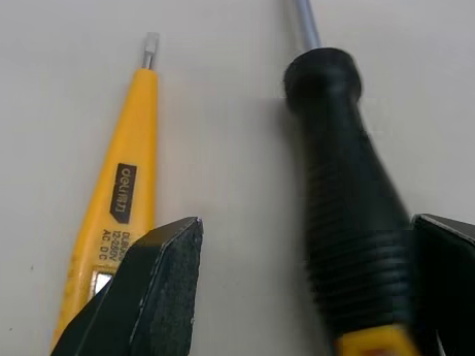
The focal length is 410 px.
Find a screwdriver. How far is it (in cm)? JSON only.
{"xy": [121, 207], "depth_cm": 9.8}
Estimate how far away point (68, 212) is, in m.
0.10
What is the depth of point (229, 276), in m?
0.10
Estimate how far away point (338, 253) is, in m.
0.08
